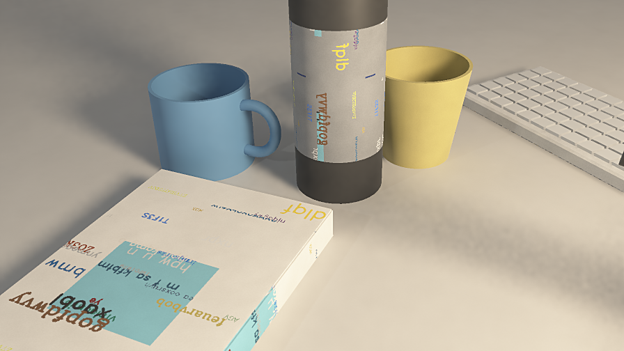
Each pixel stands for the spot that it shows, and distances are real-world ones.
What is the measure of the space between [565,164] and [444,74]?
0.14 metres

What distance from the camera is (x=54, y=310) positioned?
15.87 inches

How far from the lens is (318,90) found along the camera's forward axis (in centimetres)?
49.3

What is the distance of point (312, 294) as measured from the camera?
44.6 cm

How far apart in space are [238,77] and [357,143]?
0.15 metres

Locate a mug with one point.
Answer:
(207, 124)

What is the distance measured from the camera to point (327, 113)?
0.50 meters

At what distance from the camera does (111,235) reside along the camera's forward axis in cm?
47.1

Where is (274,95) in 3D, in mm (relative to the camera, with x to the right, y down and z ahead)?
(-44, -92, 739)

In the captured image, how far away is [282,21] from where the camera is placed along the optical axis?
971 mm

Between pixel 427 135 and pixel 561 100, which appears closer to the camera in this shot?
pixel 427 135

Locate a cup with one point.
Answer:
[423,104]

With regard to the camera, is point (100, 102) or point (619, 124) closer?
point (619, 124)

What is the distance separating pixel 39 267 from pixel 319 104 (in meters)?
0.23

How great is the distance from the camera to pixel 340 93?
49.0 centimetres

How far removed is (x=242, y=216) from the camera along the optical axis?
1.598 feet

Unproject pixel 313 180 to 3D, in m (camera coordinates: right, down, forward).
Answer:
(0.001, 0.004, 0.540)

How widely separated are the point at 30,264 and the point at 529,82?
531 millimetres
